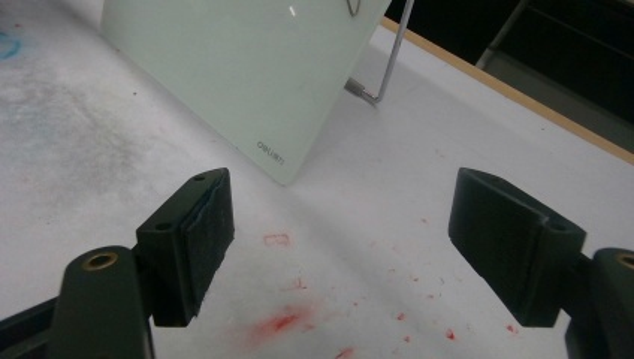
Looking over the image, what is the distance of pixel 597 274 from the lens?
0.207 ft

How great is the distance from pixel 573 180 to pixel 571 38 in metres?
1.477

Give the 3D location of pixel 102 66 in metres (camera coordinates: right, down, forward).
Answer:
(-0.158, -0.083, 0.239)

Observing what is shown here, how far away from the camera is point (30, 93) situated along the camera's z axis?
0.203 m

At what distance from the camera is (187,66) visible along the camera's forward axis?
8.90 inches

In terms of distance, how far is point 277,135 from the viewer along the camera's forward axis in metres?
0.202

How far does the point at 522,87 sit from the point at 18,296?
1873 mm

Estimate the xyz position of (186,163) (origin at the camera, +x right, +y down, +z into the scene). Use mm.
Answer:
(-80, -9, 199)

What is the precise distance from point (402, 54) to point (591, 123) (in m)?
1.648

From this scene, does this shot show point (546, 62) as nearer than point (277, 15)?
No

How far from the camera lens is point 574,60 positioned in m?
1.405

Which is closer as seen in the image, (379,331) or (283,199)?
(379,331)

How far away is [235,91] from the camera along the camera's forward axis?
211mm

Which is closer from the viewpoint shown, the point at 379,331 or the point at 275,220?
the point at 379,331

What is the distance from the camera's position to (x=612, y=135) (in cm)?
151.8

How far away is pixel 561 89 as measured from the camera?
4.896 feet

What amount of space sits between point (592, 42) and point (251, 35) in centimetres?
172.5
